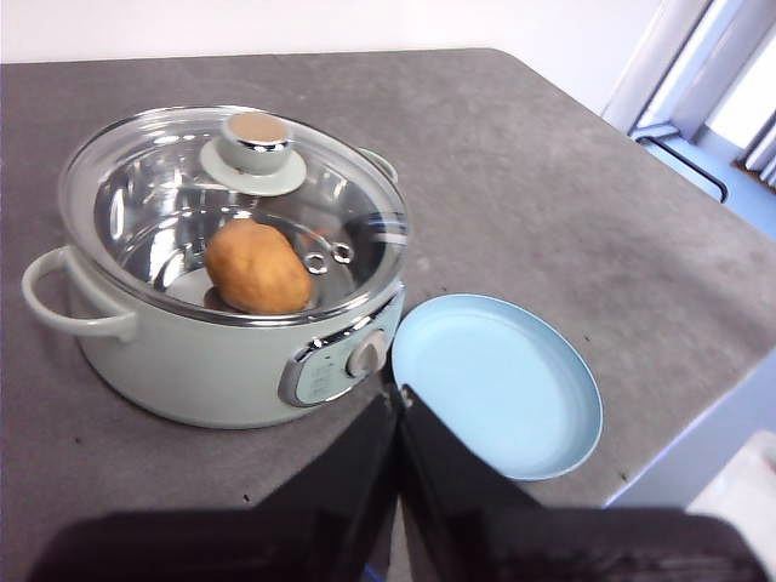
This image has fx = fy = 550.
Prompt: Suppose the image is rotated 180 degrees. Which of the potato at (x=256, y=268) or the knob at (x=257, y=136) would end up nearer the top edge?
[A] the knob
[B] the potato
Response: B

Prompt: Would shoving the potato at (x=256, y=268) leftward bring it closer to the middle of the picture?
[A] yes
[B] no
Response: B

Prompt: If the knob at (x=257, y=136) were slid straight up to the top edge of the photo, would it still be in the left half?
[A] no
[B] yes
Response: B

